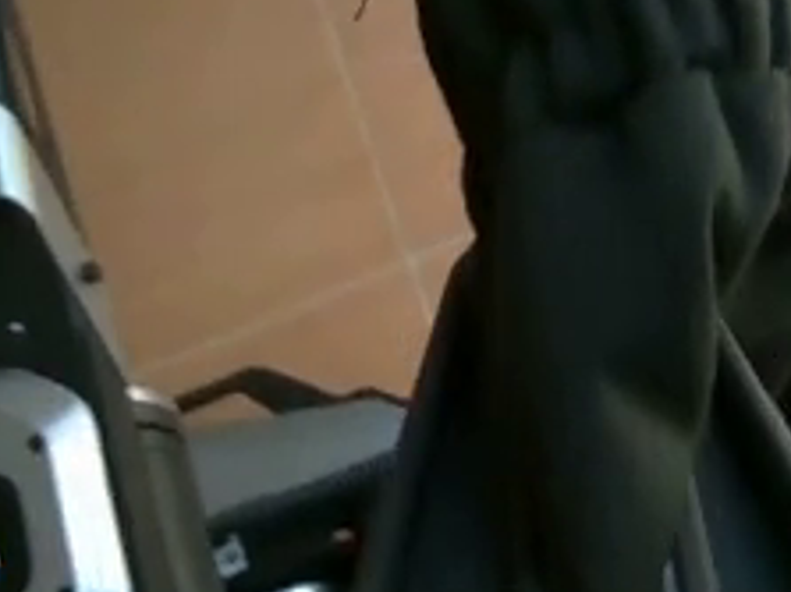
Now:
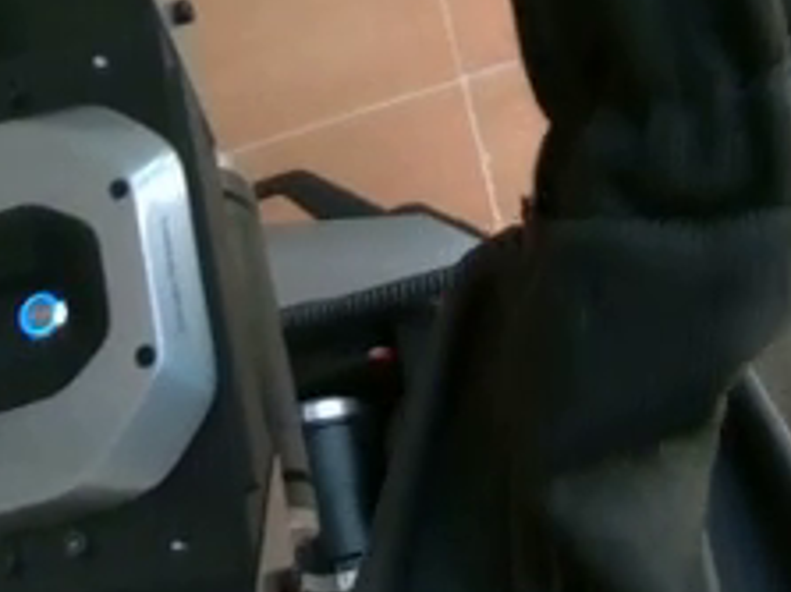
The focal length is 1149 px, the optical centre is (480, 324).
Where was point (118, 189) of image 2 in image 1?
[35, 443]
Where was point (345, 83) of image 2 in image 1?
[298, 275]
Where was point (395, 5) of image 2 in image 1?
[339, 197]
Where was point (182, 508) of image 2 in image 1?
out of view
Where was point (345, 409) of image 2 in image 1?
out of view
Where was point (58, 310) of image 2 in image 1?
out of view
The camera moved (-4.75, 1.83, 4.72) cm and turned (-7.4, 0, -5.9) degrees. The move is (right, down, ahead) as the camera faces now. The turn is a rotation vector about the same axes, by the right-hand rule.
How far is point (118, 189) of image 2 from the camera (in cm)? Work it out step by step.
Same point in image 1: (35, 443)
Lens distortion: small
Corrected for the turn = (35, 443) rotated by (7.4, 0, 5.9) degrees = (34, 248)
Shift in x = 34 − 118 = -84 px
Pixels from centre = 34 − 480 = -446 px
Depth = (focal length × move right − pixels from centre × move ahead) / shift = (1149 × (-4.75) − (-446) × 4.72) / (-84) = (-5457.75 − (-2105.12)) / (-84) = -3352.63 / (-84) = 39.9 cm
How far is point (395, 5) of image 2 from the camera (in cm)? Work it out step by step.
Same point in image 1: (339, 197)
Lens distortion: small
Corrected for the turn = (339, 197) rotated by (7.4, 0, 5.9) degrees = (358, 30)
Shift in x = 358 − 395 = -37 px
Pixels from centre = 358 − 480 = -122 px
Depth = (focal length × move right − pixels from centre × move ahead) / shift = (1149 × (-4.75) − (-122) × 4.72) / (-37) = (-5457.75 − (-575.84)) / (-37) = -4881.91 / (-37) = 131.9 cm
